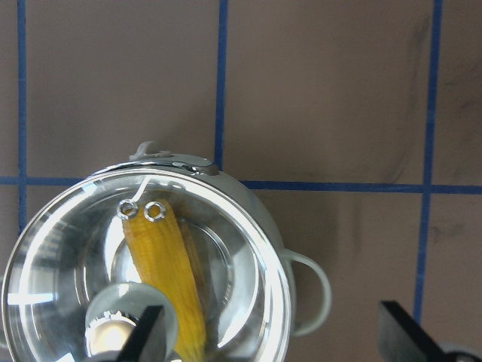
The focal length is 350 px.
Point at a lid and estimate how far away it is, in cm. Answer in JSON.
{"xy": [154, 226], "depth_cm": 32.2}
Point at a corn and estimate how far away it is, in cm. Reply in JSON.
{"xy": [156, 245], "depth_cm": 32.1}
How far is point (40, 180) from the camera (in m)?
0.423
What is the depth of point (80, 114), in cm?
41.6
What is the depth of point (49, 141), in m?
0.419
